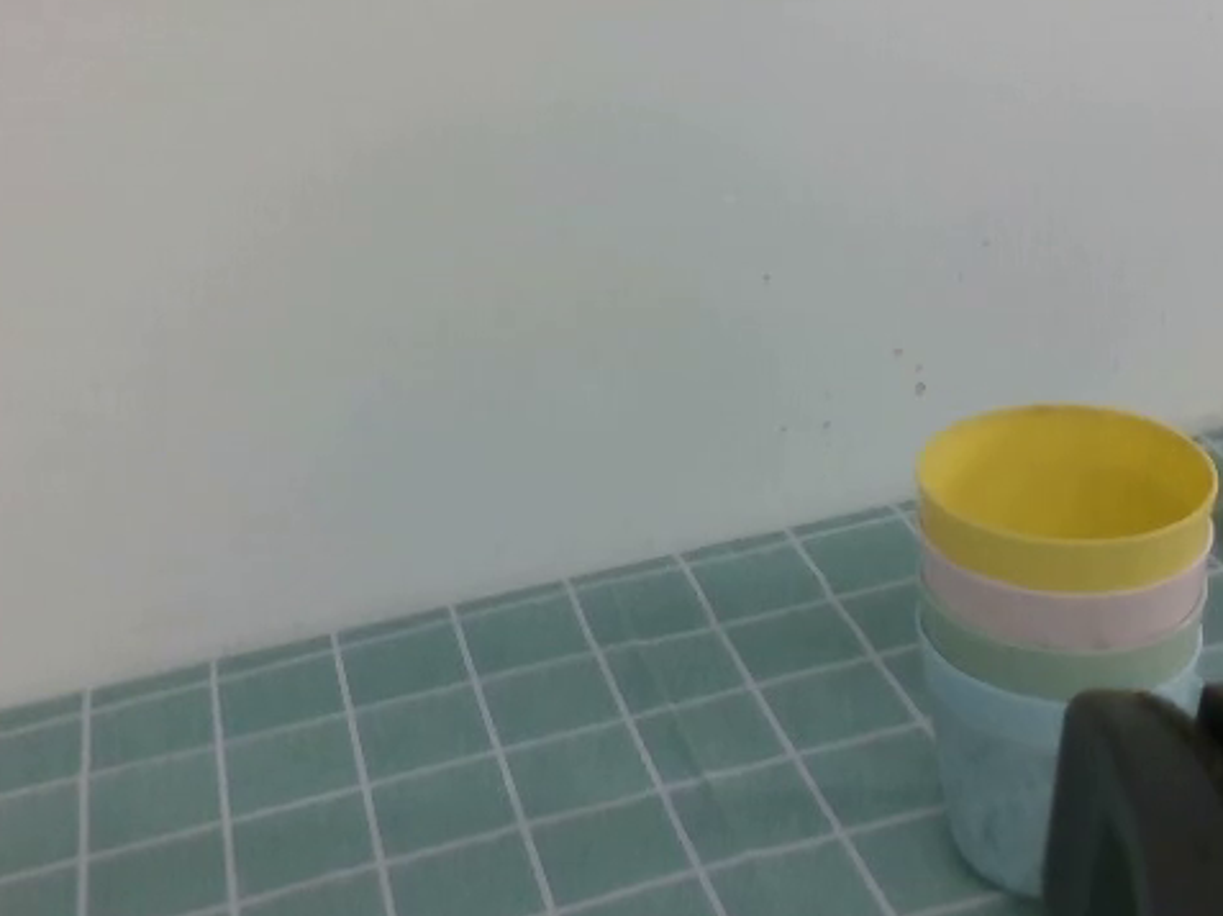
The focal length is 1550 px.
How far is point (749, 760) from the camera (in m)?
0.545
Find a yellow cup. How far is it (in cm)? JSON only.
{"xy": [1047, 499], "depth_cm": 46.6}
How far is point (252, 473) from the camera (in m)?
0.603
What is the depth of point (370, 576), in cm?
63.7
